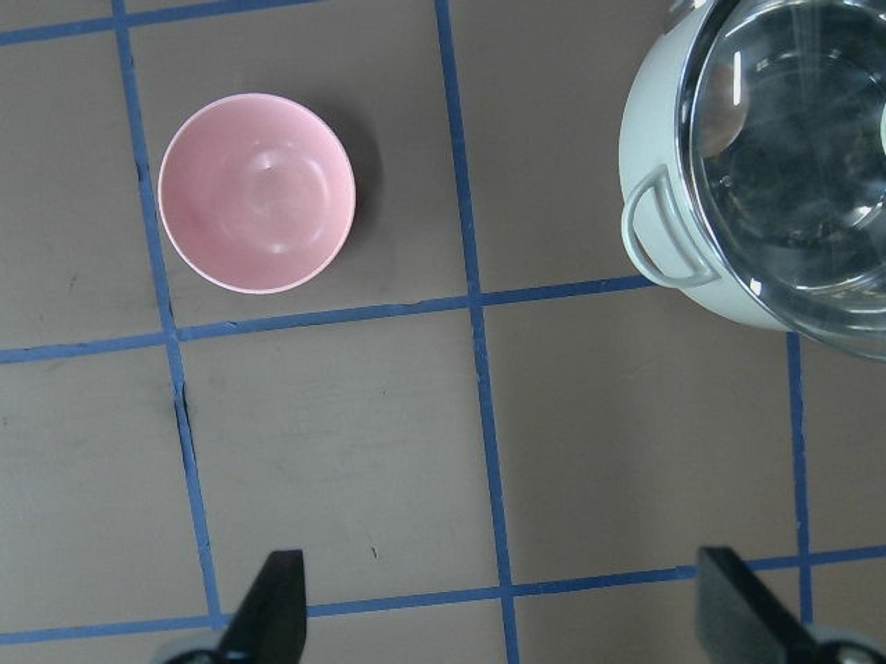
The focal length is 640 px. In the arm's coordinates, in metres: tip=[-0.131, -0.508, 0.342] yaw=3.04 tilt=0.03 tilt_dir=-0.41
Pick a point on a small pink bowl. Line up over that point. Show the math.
Small pink bowl: pixel (256, 197)
Where the gripper would land: (475, 365)
Offset right in the image ≈ -0.164 m
Offset up in the image ≈ 0.130 m
Image right, in the arm's axes = (cos(yaw), sin(yaw)) = (cos(3.04), sin(3.04)) = (-0.995, 0.101)
Image up, in the arm's axes = (-sin(yaw), cos(yaw)) = (-0.101, -0.995)
Move = offset right × image right + offset up × image up = -0.164 × (-0.995, 0.101) + 0.130 × (-0.101, -0.995) = (0.150, -0.146) m
New position = tip + move = (-0.131, -0.508) + (0.150, -0.146) = (0.019, -0.654) m
Distance to move = √(0.150² + (-0.146)²) = 0.209 m
Lined up before the move (within 0.02 m)? 0.209 ≥ 0.02, so no
